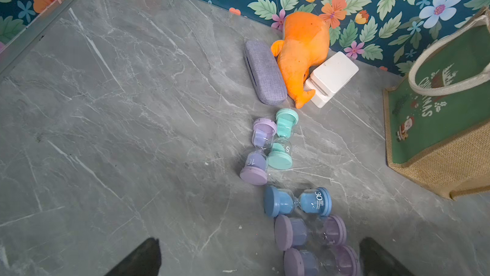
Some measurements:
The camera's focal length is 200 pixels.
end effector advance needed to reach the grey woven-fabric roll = 13.6 in.
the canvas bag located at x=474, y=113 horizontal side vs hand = Right.
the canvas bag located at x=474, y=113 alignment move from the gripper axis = 13.4 in to the right and 1.4 in down.
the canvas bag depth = 12.9 in.
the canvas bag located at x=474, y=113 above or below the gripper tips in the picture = Above.
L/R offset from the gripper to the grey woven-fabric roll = 0.2 in to the right.
